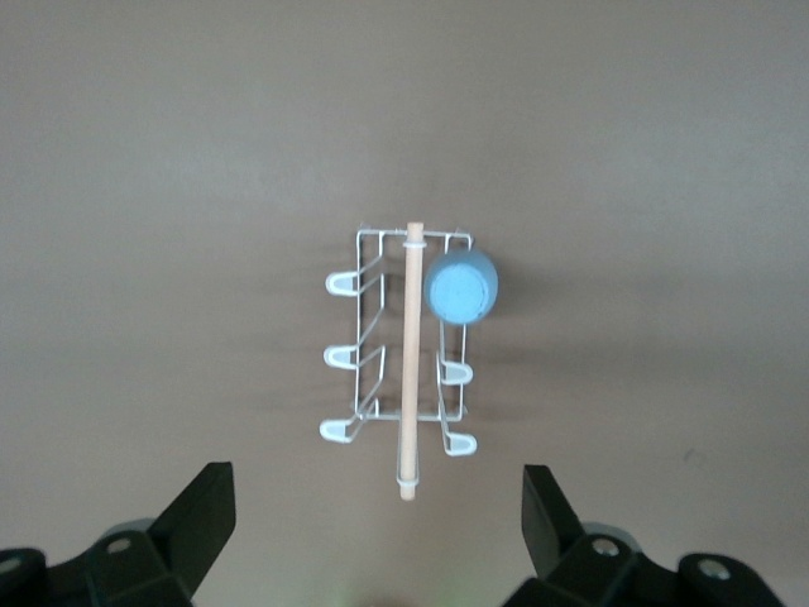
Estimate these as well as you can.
Query: How far ahead of your fingertips is the blue cup, counting only the way the gripper faces? Tell me briefly.
Result: 269 millimetres along the approach axis.
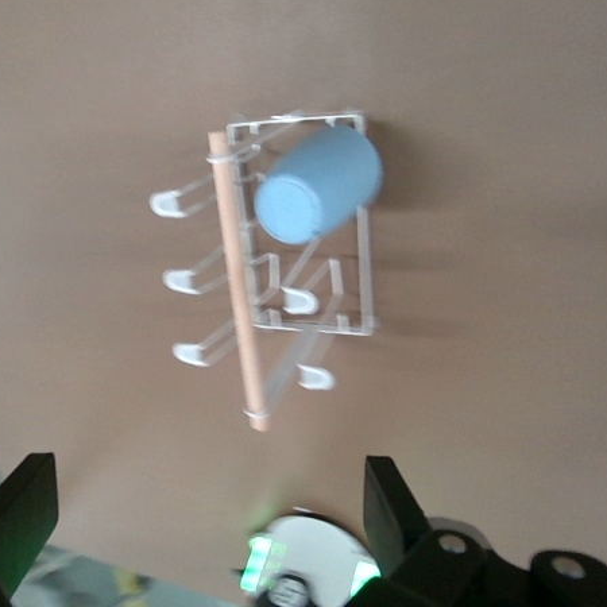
Query: How far ahead of your fingertips is the holder located at [363, 278], counting only the way the gripper faces? Tell me briefly.
Result: 386 millimetres along the approach axis.
